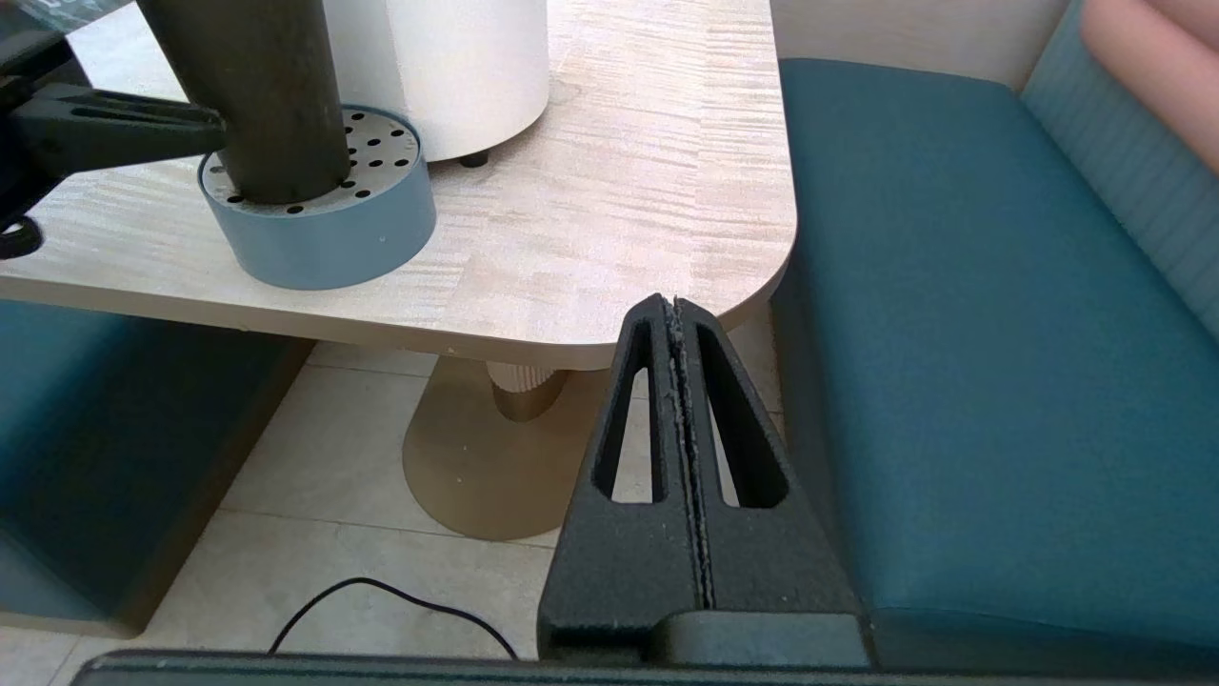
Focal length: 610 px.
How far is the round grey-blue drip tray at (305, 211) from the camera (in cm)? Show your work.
Physical span: about 11.1 cm
Edges: (228, 241), (426, 166)
Span in the image = sqrt((426 - 228)^2 + (241 - 166)^2) = 212 px
Depth = focal length * physical span / span in the image = 610 * 11.1 / 212 = 31.9 cm
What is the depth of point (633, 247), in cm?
36.0
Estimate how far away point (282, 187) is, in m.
0.31
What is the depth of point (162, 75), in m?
0.52
